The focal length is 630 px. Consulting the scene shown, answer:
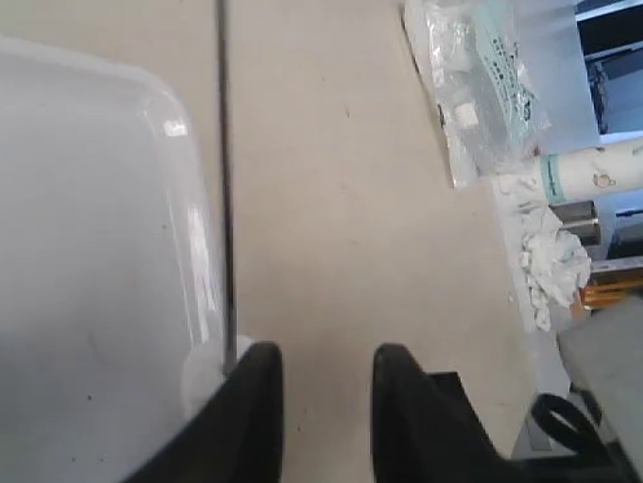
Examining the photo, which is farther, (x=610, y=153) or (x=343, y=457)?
(x=610, y=153)

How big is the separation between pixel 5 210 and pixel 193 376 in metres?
0.109

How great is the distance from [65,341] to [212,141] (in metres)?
0.140

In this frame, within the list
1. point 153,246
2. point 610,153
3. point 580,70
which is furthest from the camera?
point 580,70

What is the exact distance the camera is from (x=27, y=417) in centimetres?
21.9

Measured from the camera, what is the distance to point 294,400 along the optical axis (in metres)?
0.358

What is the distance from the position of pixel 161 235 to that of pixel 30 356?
81 mm

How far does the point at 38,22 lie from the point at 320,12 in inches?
10.48

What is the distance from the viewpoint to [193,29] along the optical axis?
1.119 ft

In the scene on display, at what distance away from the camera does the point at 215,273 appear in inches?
12.00

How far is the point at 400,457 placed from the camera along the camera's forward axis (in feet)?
0.335

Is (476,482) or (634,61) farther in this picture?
(634,61)

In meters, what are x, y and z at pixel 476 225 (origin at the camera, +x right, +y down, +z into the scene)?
(0.176, -0.018, 0.723)

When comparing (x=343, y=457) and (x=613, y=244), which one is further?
(x=613, y=244)

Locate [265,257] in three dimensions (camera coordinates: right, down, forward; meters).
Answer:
(-0.031, 0.009, 0.360)

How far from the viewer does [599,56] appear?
5131 mm

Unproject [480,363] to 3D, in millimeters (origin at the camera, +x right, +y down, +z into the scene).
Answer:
(160, 122, 645)

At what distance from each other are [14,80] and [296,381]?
21.4 cm

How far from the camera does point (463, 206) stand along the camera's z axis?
27.31 inches

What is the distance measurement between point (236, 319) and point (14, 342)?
0.123 meters

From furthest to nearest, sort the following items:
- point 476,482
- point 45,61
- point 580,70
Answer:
1. point 580,70
2. point 45,61
3. point 476,482

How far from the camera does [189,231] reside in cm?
30.0

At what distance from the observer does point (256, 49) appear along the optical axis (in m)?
0.393
